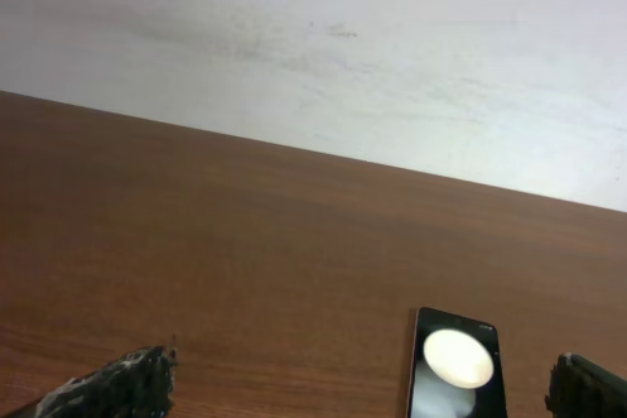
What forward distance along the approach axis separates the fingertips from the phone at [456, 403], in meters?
0.135m
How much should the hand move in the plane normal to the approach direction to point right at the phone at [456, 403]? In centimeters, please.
Right 6.3cm / down 16.7cm
